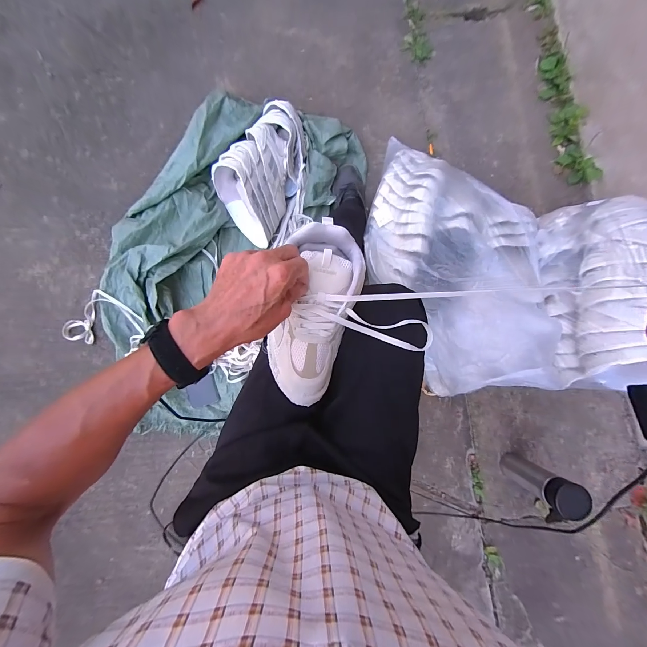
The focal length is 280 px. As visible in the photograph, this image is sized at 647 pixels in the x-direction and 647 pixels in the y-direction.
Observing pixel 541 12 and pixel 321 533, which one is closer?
pixel 321 533

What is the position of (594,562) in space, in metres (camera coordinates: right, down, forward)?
(0.754, 0.665, 0.780)

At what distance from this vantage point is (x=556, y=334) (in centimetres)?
56.9

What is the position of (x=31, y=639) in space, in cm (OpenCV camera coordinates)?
(-16.9, 18.3, 16.2)

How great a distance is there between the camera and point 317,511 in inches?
10.90

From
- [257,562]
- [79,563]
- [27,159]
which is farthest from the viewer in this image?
[27,159]

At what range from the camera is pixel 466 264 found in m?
0.647

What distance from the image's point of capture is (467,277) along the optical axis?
0.617m

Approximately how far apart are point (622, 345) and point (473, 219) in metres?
0.401

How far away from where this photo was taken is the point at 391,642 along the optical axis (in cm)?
16.8

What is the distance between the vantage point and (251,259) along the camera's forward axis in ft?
0.915

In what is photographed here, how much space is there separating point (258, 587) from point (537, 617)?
1.038 metres

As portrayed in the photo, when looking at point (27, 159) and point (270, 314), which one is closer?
point (270, 314)

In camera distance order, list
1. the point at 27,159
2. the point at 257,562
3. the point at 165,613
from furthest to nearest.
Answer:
1. the point at 27,159
2. the point at 257,562
3. the point at 165,613

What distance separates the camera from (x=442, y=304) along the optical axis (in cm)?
63.2

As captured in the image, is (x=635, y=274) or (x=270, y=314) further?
(x=635, y=274)

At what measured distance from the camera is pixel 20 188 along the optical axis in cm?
76.2

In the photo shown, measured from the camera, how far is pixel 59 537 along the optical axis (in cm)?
68.1

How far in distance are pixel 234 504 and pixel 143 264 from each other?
624 mm

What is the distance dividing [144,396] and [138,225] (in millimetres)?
674

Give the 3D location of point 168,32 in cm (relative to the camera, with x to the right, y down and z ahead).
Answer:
(-48.6, -91.1, 87.9)

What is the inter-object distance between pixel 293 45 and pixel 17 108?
831 mm

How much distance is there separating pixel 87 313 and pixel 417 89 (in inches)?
47.78
